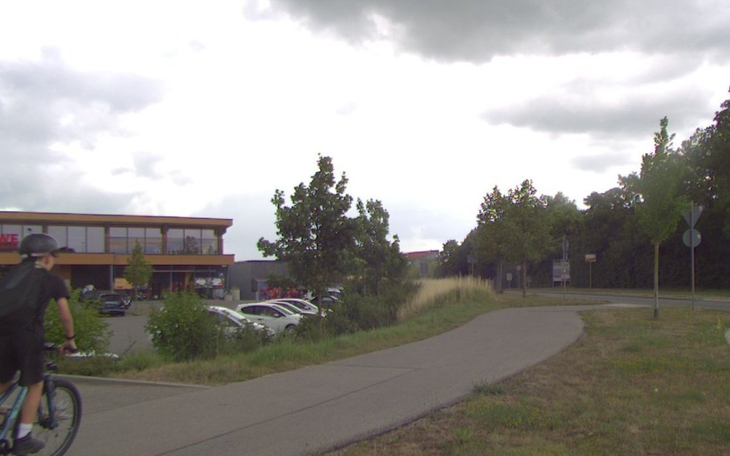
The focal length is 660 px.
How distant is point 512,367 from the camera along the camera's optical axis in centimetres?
879

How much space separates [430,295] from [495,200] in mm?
14292

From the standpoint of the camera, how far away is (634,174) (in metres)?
18.0

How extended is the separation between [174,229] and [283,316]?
45.1 meters

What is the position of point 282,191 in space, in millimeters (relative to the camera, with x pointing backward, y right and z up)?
(-22195, -2674, 1149)

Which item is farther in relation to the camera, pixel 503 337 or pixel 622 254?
pixel 622 254

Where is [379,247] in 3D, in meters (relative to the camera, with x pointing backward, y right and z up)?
(-34.77, 0.80, -0.97)

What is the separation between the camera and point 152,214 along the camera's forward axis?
68360 mm

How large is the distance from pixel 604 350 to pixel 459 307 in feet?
40.5

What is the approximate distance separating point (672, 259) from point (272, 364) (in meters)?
48.7

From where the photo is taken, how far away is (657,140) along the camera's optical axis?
57.5 feet

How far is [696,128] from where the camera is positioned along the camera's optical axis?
2551 inches

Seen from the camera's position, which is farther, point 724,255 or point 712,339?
point 724,255

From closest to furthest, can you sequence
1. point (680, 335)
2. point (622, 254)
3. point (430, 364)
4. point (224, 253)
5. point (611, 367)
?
point (611, 367)
point (430, 364)
point (680, 335)
point (622, 254)
point (224, 253)

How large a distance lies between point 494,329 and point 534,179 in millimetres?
21682

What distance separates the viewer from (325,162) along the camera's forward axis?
21274mm

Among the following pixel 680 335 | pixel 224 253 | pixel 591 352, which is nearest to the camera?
pixel 591 352

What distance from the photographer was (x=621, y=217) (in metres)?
62.8

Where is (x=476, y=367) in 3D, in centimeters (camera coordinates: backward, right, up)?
(-893, 154, -183)

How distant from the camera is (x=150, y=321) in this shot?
12765 millimetres

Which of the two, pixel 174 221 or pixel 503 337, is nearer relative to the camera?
pixel 503 337

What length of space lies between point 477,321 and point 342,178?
6.26m

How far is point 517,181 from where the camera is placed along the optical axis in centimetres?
3526
